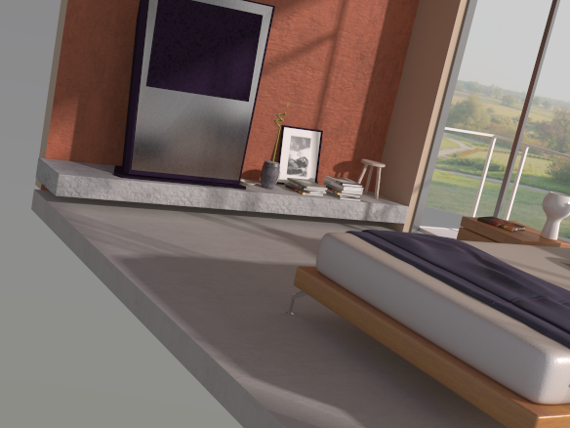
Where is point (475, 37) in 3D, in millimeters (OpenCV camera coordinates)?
(5251, -4858, 24525)

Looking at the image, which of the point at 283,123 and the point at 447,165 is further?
the point at 447,165

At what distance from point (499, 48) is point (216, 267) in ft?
66.1

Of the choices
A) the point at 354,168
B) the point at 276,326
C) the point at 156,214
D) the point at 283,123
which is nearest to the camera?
the point at 276,326

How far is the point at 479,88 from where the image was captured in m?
24.7

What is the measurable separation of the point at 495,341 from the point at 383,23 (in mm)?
5130

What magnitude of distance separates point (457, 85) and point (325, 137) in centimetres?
1709

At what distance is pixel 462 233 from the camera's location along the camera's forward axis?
681cm

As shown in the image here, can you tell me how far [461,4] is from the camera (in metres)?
8.21

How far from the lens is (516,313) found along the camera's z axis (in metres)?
4.19

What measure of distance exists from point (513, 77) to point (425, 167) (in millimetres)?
17093

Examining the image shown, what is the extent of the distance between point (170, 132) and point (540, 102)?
760 inches

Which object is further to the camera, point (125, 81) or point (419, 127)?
point (419, 127)

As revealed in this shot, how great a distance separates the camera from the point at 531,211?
25111 millimetres

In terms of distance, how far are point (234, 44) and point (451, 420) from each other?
161 inches

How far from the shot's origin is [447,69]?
835cm

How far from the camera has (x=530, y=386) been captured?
383 cm

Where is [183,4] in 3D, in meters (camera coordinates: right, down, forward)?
(-0.82, -1.68, 7.00)

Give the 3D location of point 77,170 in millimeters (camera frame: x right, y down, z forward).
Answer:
(-1681, -353, 6939)

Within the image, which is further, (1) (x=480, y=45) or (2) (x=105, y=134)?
(1) (x=480, y=45)

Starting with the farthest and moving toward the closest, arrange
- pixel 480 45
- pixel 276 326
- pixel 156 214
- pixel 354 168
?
pixel 480 45 → pixel 354 168 → pixel 156 214 → pixel 276 326

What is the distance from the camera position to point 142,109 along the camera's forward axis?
700 centimetres

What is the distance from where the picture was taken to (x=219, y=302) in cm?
528
